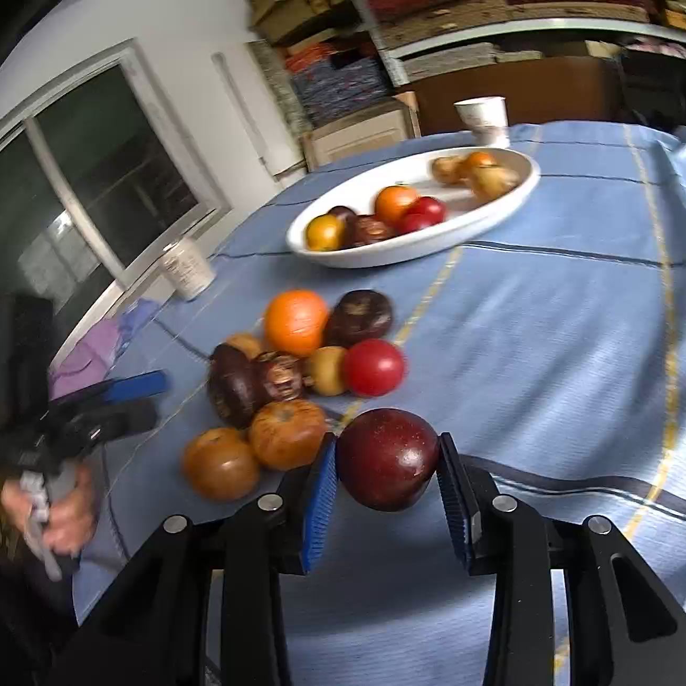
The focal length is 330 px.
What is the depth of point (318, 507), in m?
0.08
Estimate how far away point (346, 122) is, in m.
1.25
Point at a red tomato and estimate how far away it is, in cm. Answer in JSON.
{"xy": [373, 365], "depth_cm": 16.2}
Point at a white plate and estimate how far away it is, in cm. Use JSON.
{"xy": [470, 218], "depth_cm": 19.8}
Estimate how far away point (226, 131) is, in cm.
111.8
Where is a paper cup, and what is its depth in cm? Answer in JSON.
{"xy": [485, 115], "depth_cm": 36.6}
